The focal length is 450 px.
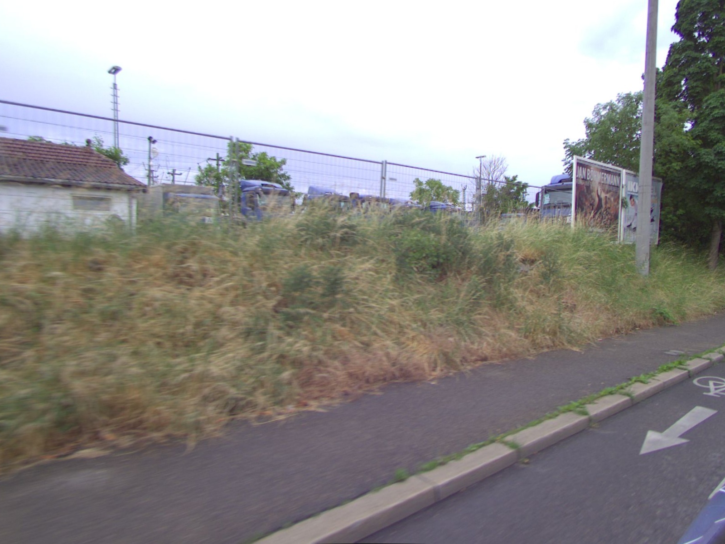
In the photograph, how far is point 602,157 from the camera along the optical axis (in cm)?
1835

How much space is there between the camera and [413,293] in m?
7.22

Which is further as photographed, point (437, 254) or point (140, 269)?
point (437, 254)

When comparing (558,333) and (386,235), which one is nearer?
(558,333)

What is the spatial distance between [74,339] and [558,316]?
6.98 metres

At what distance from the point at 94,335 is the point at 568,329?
23.4 feet

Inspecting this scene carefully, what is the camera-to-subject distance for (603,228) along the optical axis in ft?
44.2

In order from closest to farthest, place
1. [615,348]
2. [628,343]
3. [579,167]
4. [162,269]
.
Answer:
[162,269] → [615,348] → [628,343] → [579,167]

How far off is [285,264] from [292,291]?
1.01 meters

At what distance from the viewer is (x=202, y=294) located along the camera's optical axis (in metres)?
5.11

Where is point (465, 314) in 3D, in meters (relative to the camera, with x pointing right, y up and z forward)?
(1.59, -0.63, 6.94)

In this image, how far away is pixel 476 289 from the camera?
7148 millimetres

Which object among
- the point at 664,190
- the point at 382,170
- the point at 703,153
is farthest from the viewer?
the point at 664,190

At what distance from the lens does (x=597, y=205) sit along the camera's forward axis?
51.8 ft

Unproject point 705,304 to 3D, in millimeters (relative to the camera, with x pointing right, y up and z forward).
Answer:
(9751, -880, 12569)

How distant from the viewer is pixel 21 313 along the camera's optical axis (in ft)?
14.2

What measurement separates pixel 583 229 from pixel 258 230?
11.2 meters

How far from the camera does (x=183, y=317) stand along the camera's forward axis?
4667 millimetres

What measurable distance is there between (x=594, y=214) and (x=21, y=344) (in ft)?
53.6

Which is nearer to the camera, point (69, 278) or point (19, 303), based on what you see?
point (19, 303)

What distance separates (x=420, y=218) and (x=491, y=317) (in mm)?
2839

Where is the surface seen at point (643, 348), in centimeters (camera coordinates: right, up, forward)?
(475, -125, 750)

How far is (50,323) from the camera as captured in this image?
439 centimetres
